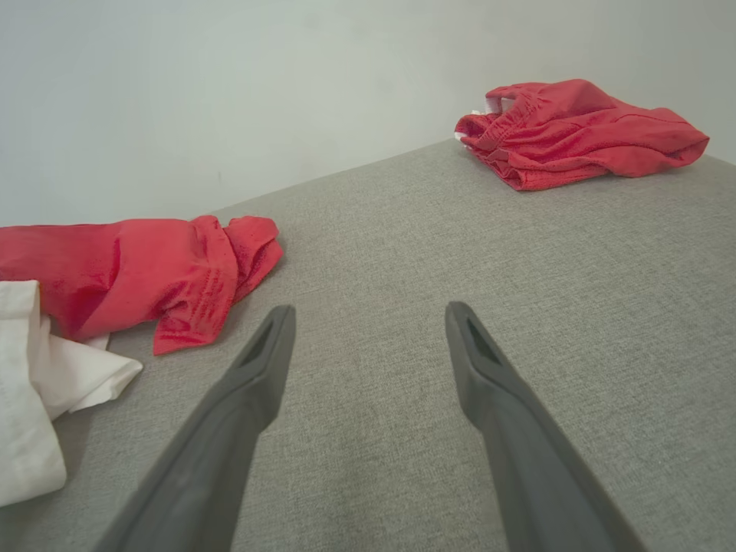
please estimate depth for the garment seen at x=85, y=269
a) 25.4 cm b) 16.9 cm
a
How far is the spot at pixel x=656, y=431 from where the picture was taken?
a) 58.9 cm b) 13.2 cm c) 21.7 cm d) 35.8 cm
b
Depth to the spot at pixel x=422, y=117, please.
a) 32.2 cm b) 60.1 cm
b
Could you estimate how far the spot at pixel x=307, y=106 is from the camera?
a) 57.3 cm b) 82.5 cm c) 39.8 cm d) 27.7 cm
a
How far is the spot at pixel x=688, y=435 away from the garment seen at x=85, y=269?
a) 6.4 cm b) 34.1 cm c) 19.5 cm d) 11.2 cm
b
